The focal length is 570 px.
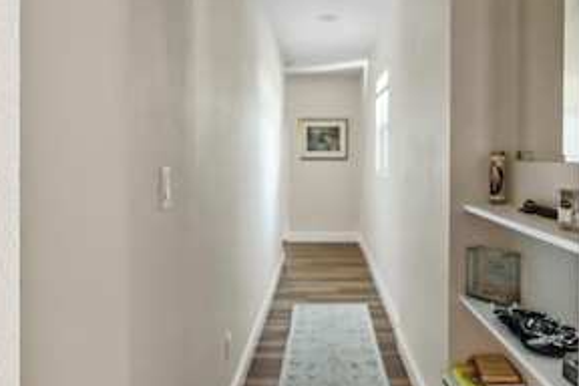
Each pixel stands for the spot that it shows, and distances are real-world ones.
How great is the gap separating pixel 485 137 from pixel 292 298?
127 inches

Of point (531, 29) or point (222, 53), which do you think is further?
point (222, 53)

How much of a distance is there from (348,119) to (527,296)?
6767 mm

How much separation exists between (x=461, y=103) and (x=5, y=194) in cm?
186

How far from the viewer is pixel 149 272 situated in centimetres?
154

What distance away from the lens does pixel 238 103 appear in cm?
320

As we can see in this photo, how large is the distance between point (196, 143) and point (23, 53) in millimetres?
1250

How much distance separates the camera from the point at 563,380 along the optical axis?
4.83 ft

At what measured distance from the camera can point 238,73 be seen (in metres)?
3.16

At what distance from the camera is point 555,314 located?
75.0 inches

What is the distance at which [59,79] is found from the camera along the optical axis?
0.97 metres

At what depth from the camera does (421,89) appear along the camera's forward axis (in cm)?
301

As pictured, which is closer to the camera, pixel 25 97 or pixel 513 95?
pixel 25 97

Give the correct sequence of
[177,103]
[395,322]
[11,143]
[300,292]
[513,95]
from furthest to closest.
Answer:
[300,292] → [395,322] → [513,95] → [177,103] → [11,143]

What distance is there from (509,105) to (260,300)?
2.52m

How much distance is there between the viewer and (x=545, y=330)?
5.88 ft

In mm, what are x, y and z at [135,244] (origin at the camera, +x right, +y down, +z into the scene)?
(-370, 121, 1427)

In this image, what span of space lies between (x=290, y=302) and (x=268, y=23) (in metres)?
2.44

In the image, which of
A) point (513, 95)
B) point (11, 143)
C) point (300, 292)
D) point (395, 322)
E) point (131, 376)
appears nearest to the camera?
point (11, 143)

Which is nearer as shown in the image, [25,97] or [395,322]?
[25,97]

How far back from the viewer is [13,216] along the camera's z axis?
85 cm

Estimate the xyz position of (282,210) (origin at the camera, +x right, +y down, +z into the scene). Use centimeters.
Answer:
(-6, 19, 680)

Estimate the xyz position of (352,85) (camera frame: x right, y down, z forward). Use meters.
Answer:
(1.00, -1.68, 8.63)
